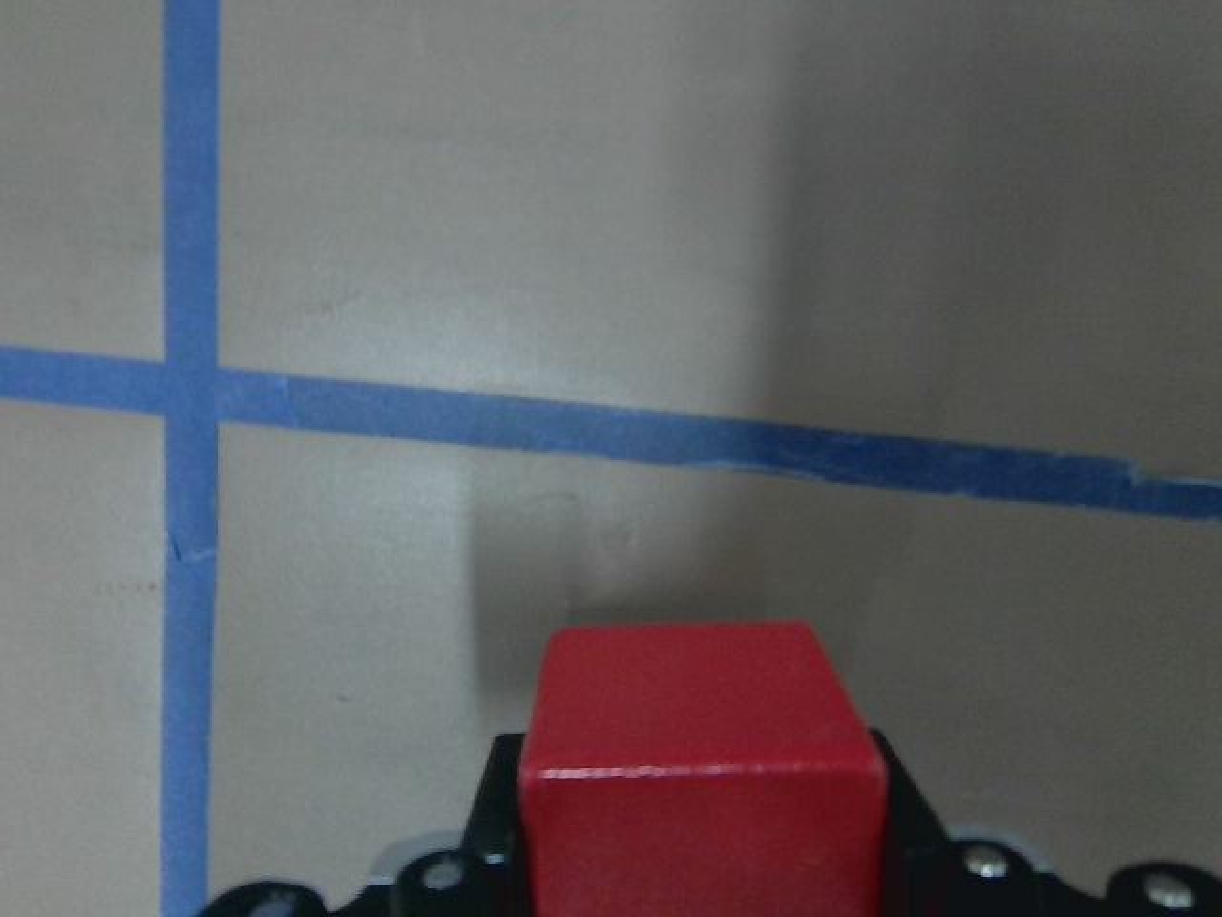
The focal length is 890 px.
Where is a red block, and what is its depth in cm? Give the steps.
Location: (701, 778)
Endpoints: (522, 769), (883, 769)
Size in pixels = 883 - 522 = 361 px
Actual size ≈ 4.9 cm
Distance = focal length × actual size / size in pixels = 890 × 4.9 / 361 = 12.1 cm
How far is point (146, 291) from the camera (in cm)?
16.1
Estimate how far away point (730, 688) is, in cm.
14.1
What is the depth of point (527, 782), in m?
0.121
